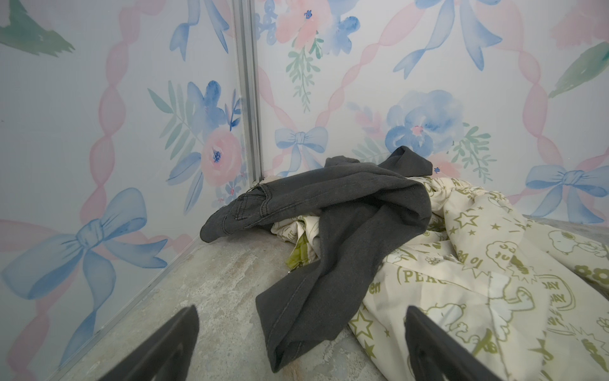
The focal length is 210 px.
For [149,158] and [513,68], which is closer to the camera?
[149,158]

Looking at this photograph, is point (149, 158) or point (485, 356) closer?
point (485, 356)

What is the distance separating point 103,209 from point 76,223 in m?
0.029

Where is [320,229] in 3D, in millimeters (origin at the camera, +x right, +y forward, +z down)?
(23, 245, 38)

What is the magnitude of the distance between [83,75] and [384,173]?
1.150 feet

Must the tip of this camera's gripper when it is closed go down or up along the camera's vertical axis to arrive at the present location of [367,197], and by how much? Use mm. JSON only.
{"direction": "up", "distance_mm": 47}

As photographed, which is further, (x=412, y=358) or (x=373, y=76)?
(x=373, y=76)

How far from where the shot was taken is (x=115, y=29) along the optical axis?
0.246 m

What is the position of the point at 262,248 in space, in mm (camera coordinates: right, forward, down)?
(-60, 341, 80)

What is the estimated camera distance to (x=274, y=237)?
1.193ft

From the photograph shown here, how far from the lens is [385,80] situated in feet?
1.471

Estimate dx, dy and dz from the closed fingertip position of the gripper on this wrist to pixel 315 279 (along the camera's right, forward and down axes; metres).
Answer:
(0.016, 0.109, 0.025)

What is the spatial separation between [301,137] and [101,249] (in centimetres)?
43.0

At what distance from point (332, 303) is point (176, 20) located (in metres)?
0.421

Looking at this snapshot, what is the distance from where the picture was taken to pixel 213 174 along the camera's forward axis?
45.9cm

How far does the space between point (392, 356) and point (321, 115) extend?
1.480ft

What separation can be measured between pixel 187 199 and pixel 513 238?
18.88 inches

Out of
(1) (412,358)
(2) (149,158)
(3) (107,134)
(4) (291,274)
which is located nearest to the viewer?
(1) (412,358)

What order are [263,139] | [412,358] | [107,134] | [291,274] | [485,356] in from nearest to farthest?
[412,358] < [485,356] < [291,274] < [107,134] < [263,139]

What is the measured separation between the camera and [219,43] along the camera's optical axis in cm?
41.8

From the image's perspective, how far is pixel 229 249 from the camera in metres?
0.338

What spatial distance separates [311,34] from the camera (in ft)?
1.480

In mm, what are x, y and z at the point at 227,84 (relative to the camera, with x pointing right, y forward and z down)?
(-157, 462, -222)

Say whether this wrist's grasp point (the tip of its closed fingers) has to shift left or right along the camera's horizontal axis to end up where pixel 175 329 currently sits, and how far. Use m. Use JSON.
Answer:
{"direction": "left", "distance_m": 0.045}

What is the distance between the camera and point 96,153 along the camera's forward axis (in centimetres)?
24.4

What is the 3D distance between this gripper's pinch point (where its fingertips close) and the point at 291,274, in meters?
0.142

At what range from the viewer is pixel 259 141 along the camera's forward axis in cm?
57.3
